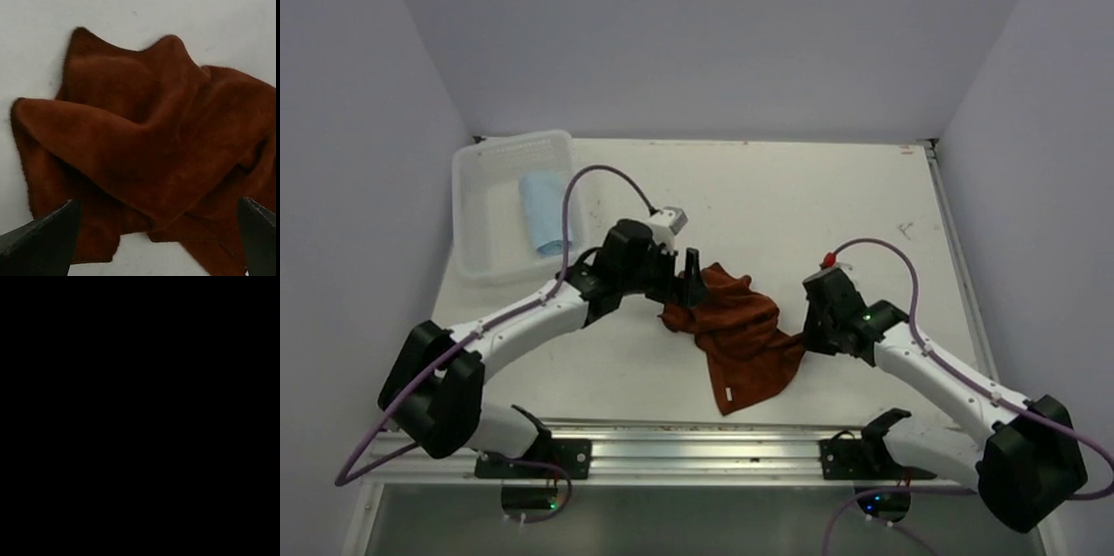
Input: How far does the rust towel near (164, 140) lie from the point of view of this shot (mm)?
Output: 238 mm or so.
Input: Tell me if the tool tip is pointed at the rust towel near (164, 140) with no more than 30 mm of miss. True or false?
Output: False.
